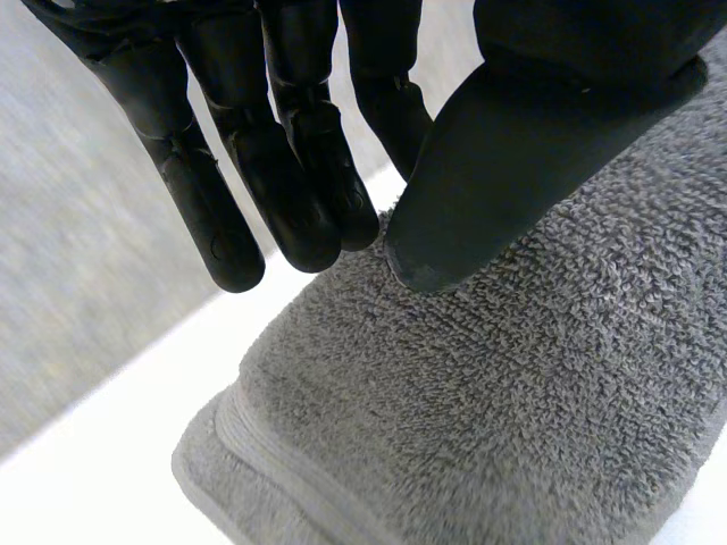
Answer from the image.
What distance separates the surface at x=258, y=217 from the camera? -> 716 millimeters
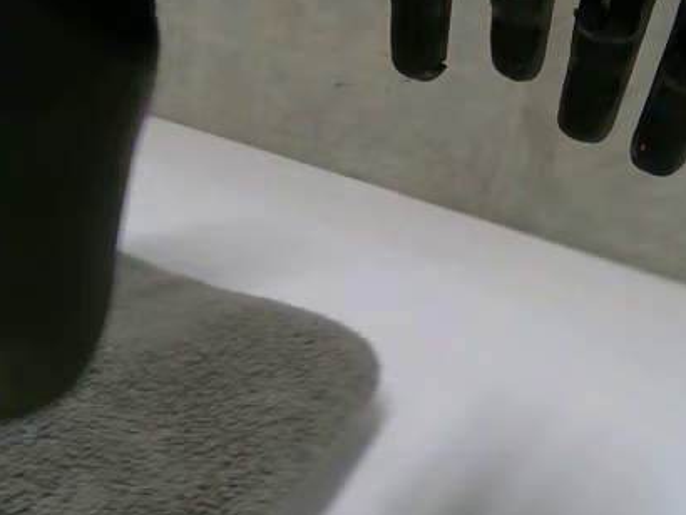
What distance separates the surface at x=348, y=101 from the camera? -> 767 millimeters
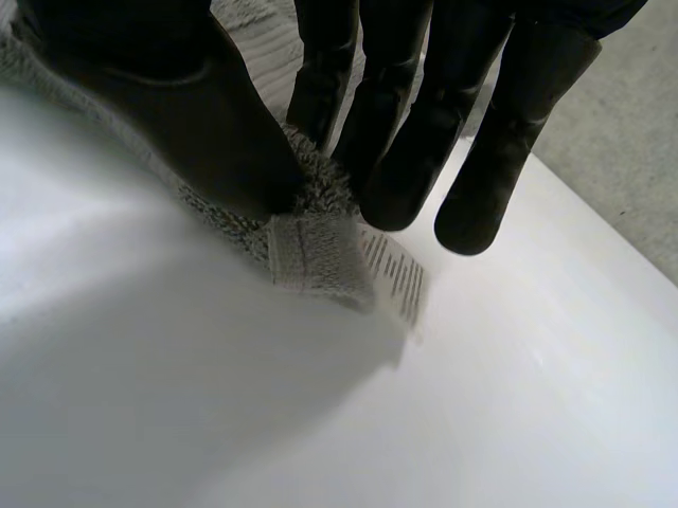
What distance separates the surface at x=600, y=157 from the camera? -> 464 millimeters
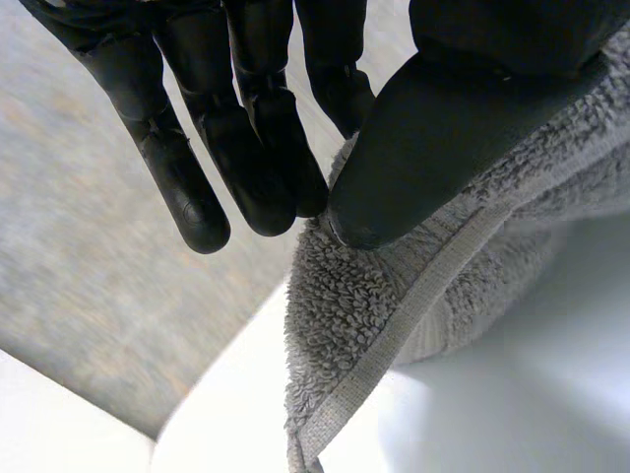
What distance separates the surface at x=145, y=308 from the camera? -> 590 millimeters
